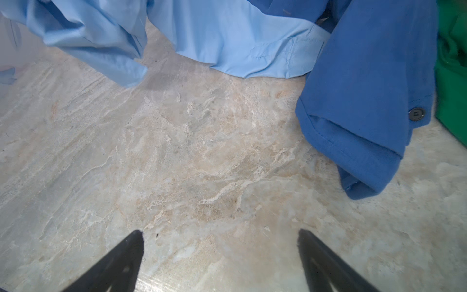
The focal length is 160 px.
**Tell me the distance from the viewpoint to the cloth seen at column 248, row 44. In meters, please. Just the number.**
0.344

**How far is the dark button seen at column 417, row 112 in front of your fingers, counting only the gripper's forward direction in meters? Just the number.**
0.182

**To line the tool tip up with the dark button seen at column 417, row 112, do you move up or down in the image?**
up

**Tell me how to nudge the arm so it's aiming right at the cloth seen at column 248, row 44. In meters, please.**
right by 0.056 and up by 0.109

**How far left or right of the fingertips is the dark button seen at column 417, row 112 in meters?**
right by 0.300

